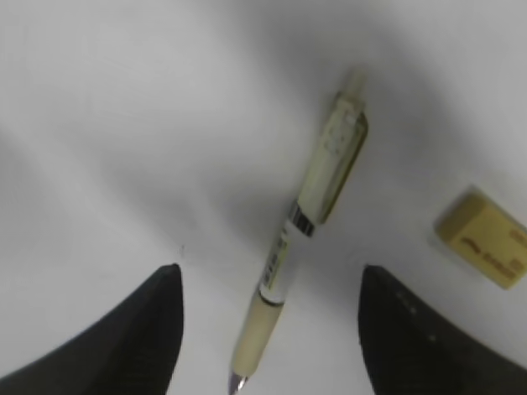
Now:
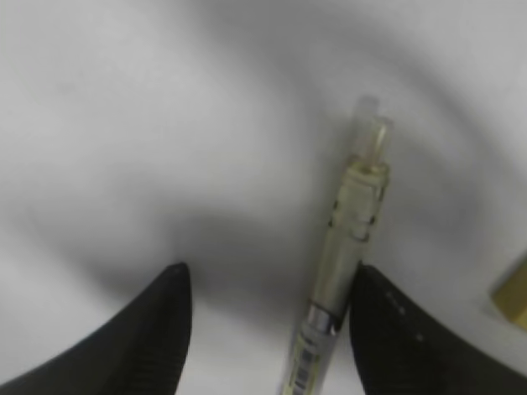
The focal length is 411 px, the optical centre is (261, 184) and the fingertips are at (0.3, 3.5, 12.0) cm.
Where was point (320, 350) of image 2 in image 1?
[289, 240]
